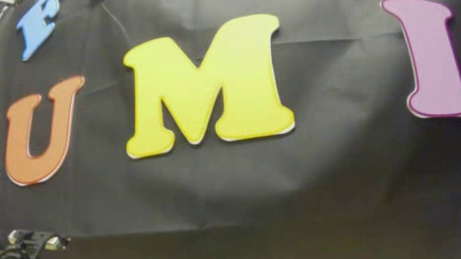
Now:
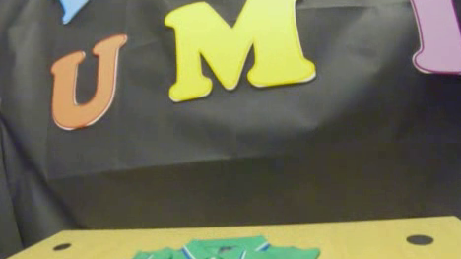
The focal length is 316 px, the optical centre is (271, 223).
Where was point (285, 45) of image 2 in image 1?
[258, 89]
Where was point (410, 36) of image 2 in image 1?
[403, 74]
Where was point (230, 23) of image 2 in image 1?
[197, 62]
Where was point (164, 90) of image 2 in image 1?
[121, 144]
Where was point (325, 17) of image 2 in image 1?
[305, 53]
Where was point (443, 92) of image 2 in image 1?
[439, 138]
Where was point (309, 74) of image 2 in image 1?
[287, 124]
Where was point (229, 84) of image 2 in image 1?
[193, 137]
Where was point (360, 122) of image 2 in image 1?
[347, 180]
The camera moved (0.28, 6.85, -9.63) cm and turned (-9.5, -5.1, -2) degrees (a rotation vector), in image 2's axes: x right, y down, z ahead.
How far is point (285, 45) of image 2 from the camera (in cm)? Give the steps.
Same point in image 1: (258, 89)
Lens distortion: too large to triangulate
Estimated depth ~ 59.7 cm
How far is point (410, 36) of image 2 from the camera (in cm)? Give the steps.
Same point in image 1: (403, 74)
Lens distortion: too large to triangulate
Estimated depth ~ 50.6 cm
